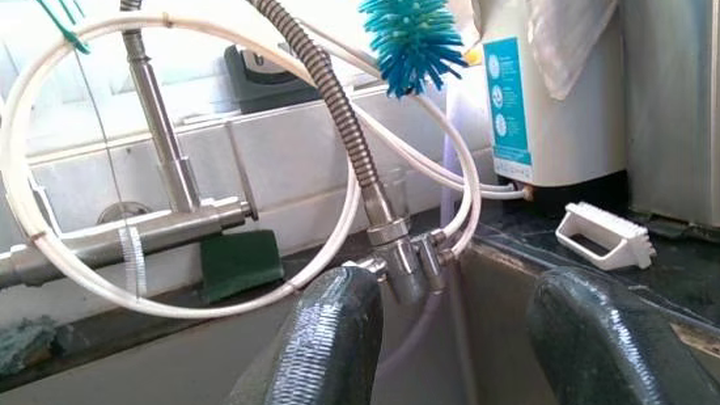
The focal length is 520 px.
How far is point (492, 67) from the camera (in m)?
0.44
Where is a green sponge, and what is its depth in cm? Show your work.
Position in the image: (240, 261)
Edges: (203, 272), (277, 252)
Apparent size = sqrt((277 - 203)**2 + (272 - 252)**2) = 77 px
Actual size ~ 6.0 cm
Distance = focal length * actual size / apparent size = 520 * 6.0 / 77 = 40.5 cm
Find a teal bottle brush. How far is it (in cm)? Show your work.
Position in the image: (416, 41)
Edges: (365, 28), (445, 0)
Apparent size = sqrt((445 - 365)**2 + (28 - 0)**2) = 85 px
Actual size ~ 5.3 cm
Distance = focal length * actual size / apparent size = 520 * 5.3 / 85 = 32.4 cm
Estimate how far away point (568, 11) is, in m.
0.37
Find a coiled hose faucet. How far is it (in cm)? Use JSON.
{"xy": [388, 231], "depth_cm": 31.7}
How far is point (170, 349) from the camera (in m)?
0.39
